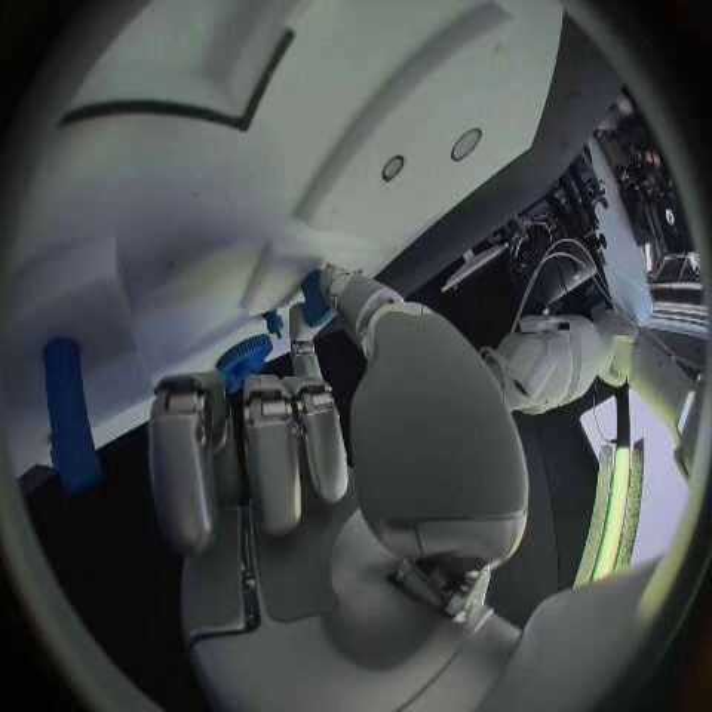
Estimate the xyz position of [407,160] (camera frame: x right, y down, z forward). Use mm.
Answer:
(26, -71, 73)

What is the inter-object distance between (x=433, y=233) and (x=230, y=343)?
9.12 inches

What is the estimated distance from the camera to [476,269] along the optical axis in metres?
1.18

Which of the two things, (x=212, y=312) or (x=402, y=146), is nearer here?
(x=402, y=146)

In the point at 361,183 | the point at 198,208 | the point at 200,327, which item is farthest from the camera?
the point at 200,327

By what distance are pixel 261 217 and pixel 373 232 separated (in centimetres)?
8.0

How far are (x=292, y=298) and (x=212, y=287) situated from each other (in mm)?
64

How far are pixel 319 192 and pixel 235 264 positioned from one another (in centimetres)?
4.7

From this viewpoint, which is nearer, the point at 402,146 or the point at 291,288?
the point at 402,146

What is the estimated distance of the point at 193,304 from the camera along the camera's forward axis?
80 mm

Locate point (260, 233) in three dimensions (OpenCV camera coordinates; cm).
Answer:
(-4.0, -4.3, 7.5)

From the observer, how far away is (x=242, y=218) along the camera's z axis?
6.2 cm

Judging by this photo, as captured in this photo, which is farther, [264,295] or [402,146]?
[264,295]

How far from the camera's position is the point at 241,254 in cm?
7.8

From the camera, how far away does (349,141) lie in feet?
0.18

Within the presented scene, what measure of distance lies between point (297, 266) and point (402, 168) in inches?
2.76

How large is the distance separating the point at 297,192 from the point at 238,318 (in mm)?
87

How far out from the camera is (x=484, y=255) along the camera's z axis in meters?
1.10

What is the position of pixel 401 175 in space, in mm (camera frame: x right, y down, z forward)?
(25, -71, 81)

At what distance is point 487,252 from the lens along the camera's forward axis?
3.567 feet

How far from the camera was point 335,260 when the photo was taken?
0.13 metres

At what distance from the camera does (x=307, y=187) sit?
0.228ft

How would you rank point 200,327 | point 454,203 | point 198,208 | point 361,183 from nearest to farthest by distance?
point 198,208 → point 361,183 → point 200,327 → point 454,203
